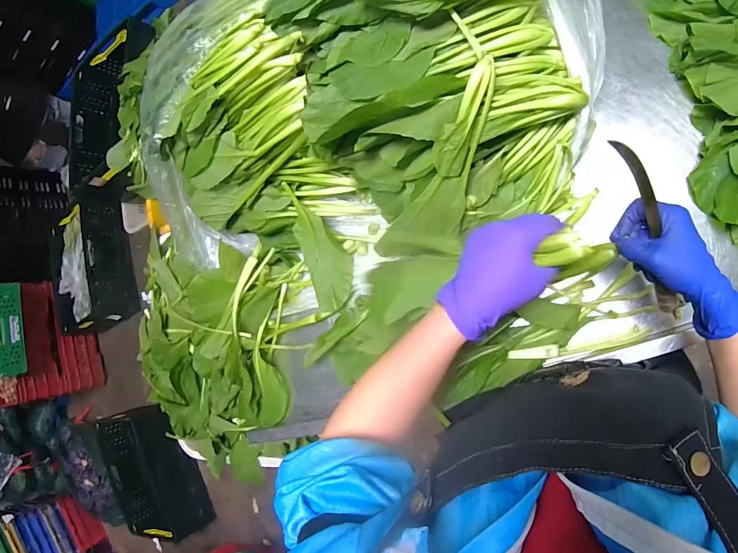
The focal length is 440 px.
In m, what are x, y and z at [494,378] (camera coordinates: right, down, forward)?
(0.148, 0.119, 0.489)

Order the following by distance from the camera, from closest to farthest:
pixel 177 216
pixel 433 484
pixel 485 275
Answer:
pixel 433 484, pixel 485 275, pixel 177 216

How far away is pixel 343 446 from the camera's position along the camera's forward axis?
32.5 centimetres

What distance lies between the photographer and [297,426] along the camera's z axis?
24.56 inches

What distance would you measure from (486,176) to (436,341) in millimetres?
232

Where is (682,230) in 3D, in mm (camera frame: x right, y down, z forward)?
(266, -46, 302)

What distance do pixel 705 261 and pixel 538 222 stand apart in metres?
0.158

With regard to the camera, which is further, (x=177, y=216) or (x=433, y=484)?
(x=177, y=216)

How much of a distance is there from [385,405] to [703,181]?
18.62 inches

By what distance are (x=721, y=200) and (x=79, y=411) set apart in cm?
321.2

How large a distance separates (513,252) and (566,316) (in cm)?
17.0

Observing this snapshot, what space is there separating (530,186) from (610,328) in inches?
7.92

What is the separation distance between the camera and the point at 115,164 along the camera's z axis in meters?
1.137

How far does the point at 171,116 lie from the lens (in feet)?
1.676

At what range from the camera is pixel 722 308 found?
10.86 inches

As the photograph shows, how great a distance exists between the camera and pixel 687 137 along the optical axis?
438 mm

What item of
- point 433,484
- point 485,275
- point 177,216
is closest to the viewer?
point 433,484

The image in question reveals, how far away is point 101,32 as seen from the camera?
1.840 metres

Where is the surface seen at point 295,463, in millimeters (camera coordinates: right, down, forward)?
(-62, 149, 326)

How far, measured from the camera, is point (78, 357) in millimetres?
1906

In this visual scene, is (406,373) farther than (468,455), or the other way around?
(406,373)

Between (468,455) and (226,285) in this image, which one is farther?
(226,285)

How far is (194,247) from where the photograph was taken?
687 millimetres
